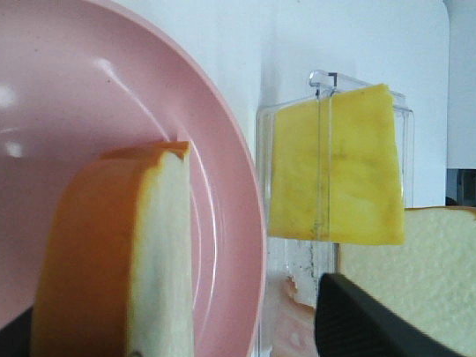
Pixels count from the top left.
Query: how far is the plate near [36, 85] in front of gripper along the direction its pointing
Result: 6.4 centimetres.
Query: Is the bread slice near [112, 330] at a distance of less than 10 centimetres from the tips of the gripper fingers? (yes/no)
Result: Yes.
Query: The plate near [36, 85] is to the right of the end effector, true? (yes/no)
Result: No.
